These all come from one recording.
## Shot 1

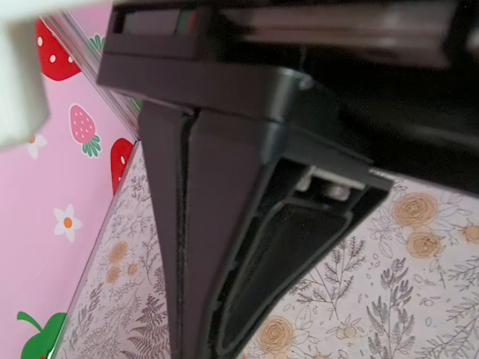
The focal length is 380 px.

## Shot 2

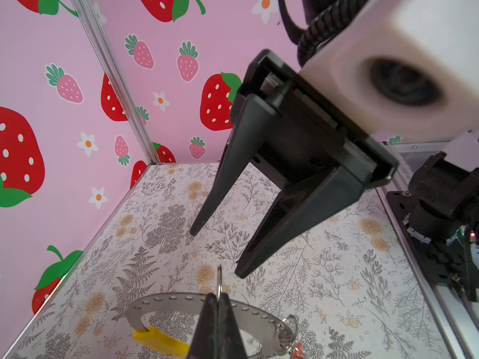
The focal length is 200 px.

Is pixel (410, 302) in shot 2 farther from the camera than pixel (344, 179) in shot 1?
Yes

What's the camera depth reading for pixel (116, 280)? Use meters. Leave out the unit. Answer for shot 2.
0.414

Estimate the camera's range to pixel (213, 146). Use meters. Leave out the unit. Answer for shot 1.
0.085

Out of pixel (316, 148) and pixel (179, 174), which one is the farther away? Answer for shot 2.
pixel (179, 174)

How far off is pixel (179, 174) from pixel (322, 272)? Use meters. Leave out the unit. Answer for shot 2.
0.509

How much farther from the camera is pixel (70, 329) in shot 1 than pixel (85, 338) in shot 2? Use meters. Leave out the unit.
0.194

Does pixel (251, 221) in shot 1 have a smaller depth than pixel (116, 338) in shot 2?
Yes

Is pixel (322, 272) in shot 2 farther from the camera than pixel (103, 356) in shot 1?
No

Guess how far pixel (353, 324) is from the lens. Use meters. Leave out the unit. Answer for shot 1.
0.382

